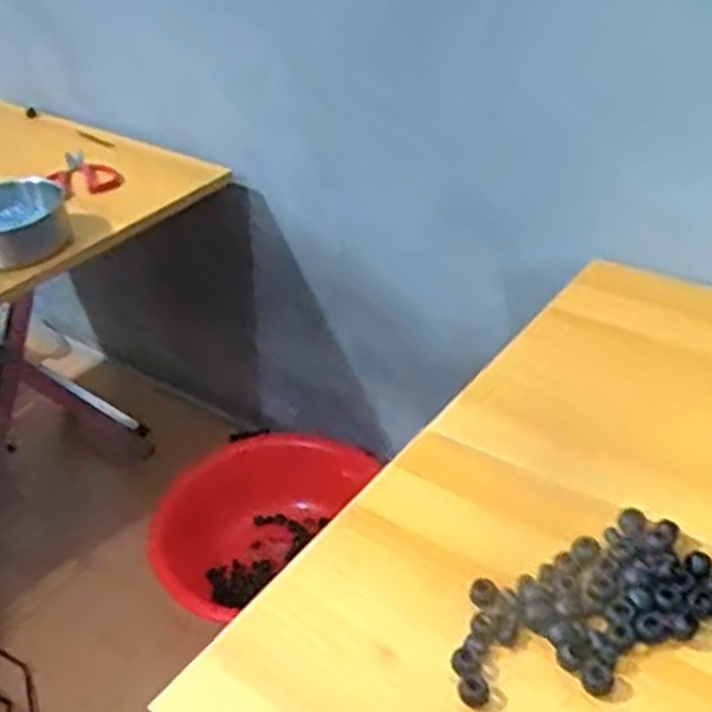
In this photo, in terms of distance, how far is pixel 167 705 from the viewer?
18.92 inches

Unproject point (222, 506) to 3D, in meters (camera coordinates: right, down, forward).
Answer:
(-0.179, 0.201, 1.143)

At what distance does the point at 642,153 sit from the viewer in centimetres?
98.6

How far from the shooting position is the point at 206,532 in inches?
44.72

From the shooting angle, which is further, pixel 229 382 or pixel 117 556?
pixel 229 382

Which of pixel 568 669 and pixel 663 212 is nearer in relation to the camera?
pixel 568 669

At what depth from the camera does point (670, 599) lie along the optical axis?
50.6 cm

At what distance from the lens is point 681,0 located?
34.89 inches

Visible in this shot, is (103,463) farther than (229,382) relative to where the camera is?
No

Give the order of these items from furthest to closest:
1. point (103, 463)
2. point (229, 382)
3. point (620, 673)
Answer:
point (229, 382) > point (103, 463) > point (620, 673)

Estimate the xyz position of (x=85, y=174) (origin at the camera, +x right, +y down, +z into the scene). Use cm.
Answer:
(-34.5, -23.1, 108.8)

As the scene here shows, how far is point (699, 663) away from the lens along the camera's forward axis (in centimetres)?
48.3

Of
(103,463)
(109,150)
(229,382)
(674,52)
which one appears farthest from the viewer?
(229,382)

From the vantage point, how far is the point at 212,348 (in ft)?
5.642

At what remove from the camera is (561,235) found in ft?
3.494

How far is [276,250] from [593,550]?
0.755 m

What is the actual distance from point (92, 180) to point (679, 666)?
0.864m

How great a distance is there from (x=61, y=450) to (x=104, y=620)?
273 millimetres

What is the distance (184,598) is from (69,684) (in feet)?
1.058

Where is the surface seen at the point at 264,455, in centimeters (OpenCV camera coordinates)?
(-12.7, 13.7, 118.3)

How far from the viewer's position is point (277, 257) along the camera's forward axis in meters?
1.208

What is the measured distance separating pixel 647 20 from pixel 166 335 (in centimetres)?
105.0

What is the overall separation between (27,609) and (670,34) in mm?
1106
